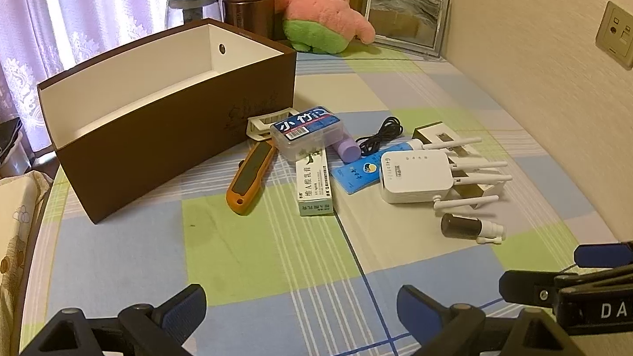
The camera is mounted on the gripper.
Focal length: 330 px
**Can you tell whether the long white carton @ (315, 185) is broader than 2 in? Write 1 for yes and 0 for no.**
0

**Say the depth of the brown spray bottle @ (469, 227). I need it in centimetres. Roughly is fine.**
35 cm.

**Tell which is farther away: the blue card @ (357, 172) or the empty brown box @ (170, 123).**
The blue card.

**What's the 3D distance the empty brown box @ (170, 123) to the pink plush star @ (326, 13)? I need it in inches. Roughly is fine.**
18 in.

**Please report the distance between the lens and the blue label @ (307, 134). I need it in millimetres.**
394 mm.

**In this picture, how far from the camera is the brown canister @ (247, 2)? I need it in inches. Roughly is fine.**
22 in.

